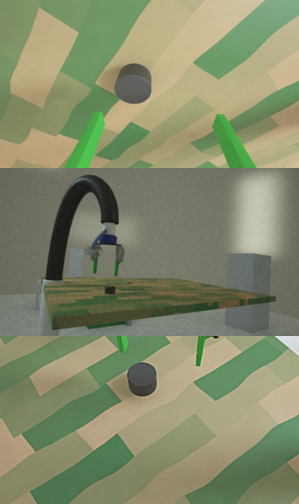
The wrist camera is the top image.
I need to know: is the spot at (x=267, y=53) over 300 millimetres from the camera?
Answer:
no
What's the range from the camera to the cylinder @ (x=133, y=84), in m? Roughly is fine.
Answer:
It's 0.15 metres away.
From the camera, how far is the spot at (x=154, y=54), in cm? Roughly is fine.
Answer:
Roughly 16 centimetres from the viewpoint.
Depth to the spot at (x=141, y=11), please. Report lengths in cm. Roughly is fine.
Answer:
It's roughly 14 centimetres from the lens.
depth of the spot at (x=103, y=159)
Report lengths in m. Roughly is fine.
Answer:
Roughly 0.30 metres.
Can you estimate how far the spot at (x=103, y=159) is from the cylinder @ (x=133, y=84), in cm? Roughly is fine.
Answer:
I'd say 24 centimetres.
